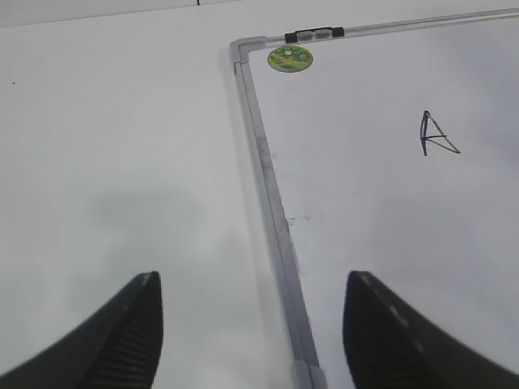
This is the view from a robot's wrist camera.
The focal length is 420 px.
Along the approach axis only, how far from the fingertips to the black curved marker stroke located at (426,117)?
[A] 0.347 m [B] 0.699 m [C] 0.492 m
A
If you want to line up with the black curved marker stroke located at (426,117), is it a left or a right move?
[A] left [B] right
B
